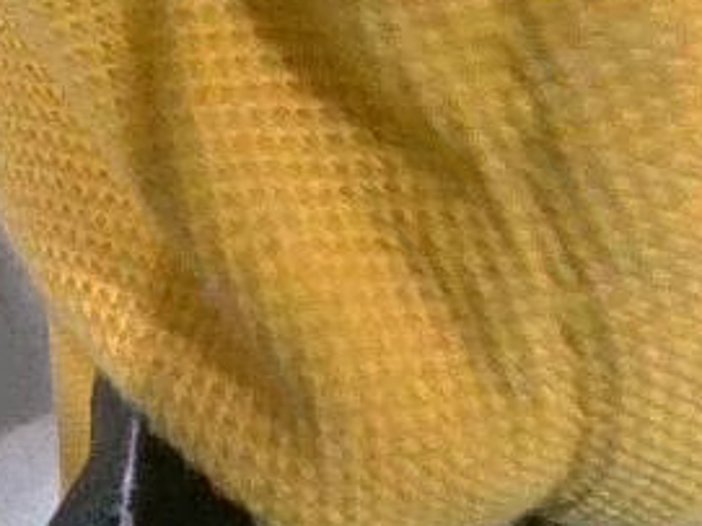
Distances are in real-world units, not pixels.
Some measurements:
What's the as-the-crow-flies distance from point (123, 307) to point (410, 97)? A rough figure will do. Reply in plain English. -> A string stretched from point (123, 307) to point (410, 97) would measure 2 cm.
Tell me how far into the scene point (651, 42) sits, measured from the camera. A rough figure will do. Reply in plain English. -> The distance between the camera and point (651, 42) comes out to 6 cm.
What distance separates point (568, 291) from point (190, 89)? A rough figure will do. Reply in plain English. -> As the crow flies, point (568, 291) to point (190, 89) is 2 cm.
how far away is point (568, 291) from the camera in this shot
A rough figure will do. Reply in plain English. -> Seen from the camera, point (568, 291) lies at a depth of 6 cm.
